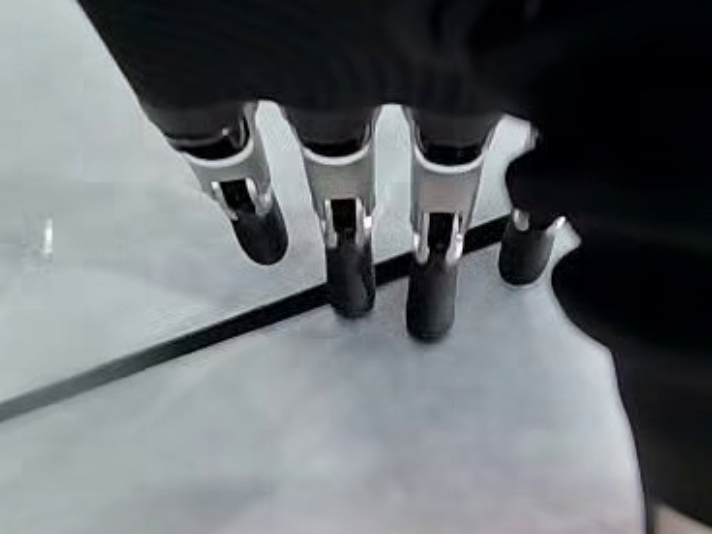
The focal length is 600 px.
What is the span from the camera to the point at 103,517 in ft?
0.835

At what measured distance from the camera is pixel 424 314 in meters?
0.215

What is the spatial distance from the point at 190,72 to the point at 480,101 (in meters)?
0.042

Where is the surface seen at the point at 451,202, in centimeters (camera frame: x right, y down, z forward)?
(2.5, -1.7, 16.2)

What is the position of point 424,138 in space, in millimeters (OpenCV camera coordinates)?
(16, -29, 144)

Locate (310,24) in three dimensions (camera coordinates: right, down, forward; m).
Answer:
(-0.005, -0.029, 0.081)

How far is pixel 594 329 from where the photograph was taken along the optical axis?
0.073 m

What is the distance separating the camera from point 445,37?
0.075 meters

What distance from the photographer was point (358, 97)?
9.3cm

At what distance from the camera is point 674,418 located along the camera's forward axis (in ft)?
0.220

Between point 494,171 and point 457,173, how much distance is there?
78mm

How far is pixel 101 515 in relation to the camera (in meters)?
0.255

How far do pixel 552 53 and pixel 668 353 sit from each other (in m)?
0.034

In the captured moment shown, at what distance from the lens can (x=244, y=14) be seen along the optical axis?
3.27 inches

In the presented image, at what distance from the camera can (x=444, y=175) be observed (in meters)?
0.152
